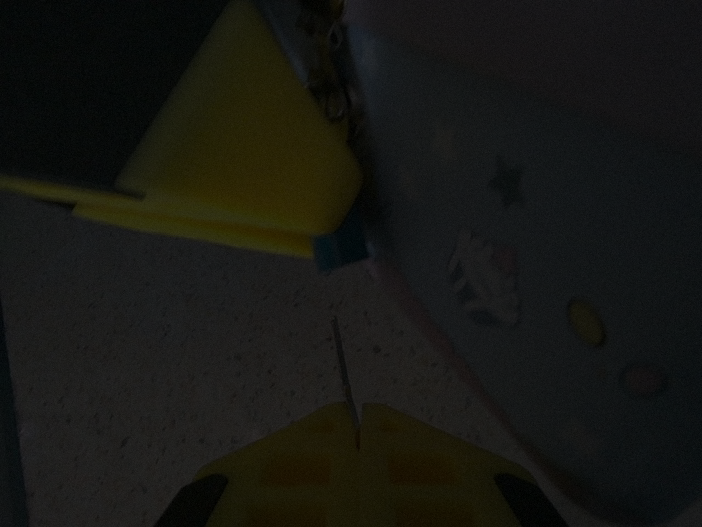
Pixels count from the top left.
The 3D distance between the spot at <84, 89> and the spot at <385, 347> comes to 0.139 m.
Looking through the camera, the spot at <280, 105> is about 0.073 m away.
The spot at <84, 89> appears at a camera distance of 0.063 m.
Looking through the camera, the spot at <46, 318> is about 0.282 m away.
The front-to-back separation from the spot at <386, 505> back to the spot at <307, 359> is 0.132 m.
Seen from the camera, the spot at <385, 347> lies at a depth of 0.177 m.
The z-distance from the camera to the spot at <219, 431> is 0.191 m.
